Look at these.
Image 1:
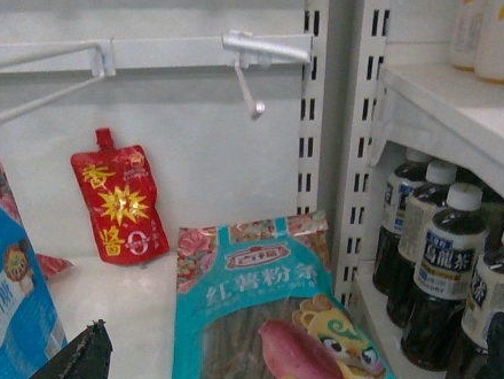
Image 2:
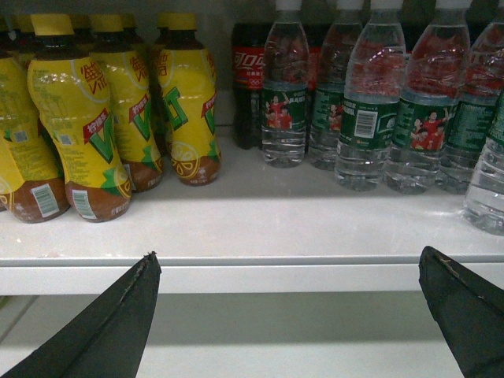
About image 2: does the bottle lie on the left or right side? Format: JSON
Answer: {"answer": "left"}
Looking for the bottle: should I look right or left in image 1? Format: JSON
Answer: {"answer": "right"}
